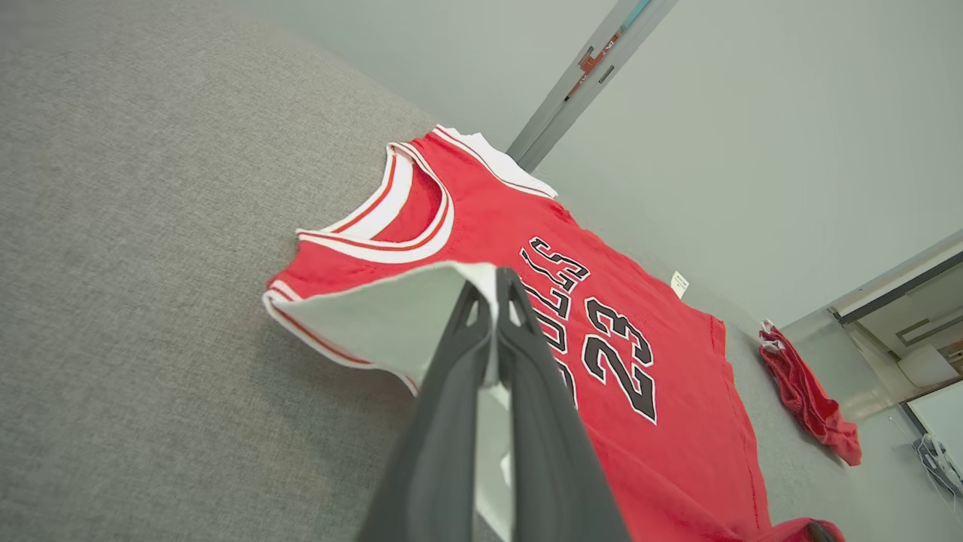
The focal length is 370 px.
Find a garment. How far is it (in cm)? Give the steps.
Location: (814, 409)
Edges: (763, 343), (858, 463)
Size in pixels = sqrt((858 - 763)**2 + (463 - 343)**2) = 153 px
Physical size ~ 19.1 cm
Depth = focal length * physical size / size in pixels = 370 * 19.1 / 153 = 46.2 cm
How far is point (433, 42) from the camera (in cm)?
65.4
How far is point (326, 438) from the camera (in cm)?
16.7
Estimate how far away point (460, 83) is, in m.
0.697
